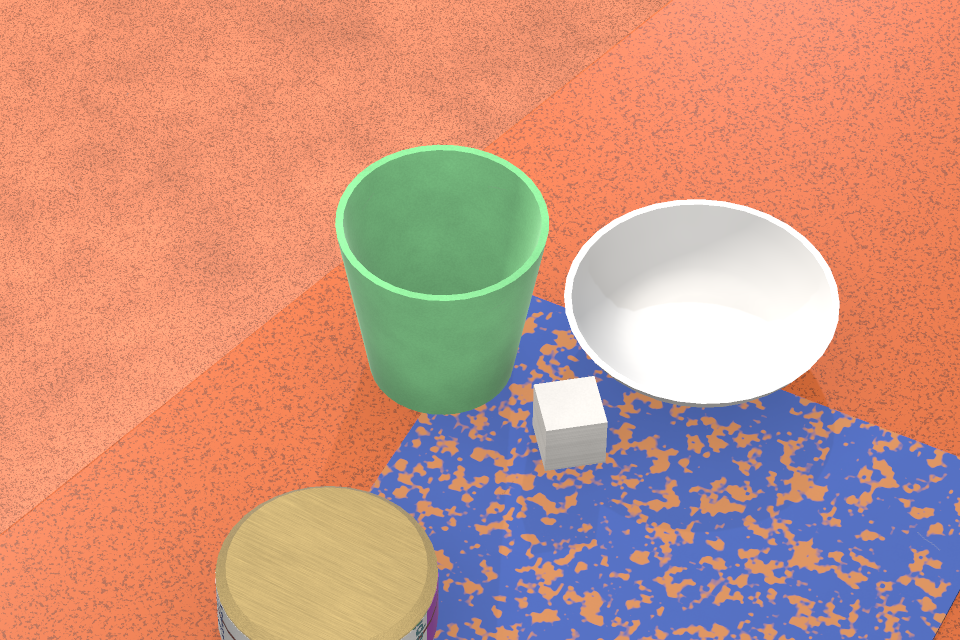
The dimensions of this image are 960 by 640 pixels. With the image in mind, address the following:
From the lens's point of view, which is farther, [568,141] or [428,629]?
[568,141]

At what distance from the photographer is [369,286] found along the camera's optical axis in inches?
63.13

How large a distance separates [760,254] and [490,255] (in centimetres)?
11.6

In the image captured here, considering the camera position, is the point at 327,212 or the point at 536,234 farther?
the point at 327,212

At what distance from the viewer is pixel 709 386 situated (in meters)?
1.67

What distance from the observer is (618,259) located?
66.90 inches

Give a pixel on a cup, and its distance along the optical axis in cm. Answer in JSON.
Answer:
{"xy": [441, 249], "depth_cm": 167.8}

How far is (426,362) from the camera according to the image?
163.0 cm

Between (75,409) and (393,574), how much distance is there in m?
1.31

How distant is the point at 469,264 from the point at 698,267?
0.326ft

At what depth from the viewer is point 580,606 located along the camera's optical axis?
1.60 meters

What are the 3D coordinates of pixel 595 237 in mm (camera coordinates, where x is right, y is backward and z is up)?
(48, -1693, 34)

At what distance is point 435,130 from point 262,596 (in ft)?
4.91

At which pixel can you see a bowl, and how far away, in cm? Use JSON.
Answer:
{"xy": [701, 302], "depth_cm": 169.9}

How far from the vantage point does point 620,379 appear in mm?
1641

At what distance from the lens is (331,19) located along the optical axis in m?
3.11

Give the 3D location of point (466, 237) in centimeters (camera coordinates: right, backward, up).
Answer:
(-0.5, -167.2, 3.4)

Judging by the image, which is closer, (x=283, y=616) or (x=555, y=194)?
(x=283, y=616)

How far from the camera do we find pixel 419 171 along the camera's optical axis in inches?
65.01
